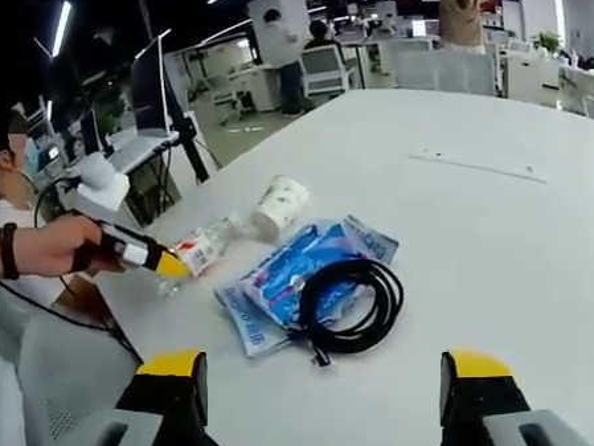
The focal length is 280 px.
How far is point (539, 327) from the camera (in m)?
0.21
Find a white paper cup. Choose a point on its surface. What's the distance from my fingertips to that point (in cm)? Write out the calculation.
Where the fingertips would meet: pixel (338, 344), depth ≈ 12.8 cm
White paper cup: pixel (283, 199), depth ≈ 41.1 cm
Ahead = object depth − fingertip depth = 41.1 − 12.8 = 28.3 cm
Right of the fingertips ≈ -5.8 cm
Down from the fingertips ≈ -10.2 cm
Distance = √(ahead² + right² + down²) = √(28.3² + (-5.8)² + (-10.2)²) = 30.6 cm
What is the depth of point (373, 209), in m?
0.43
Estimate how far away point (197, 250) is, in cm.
37.5
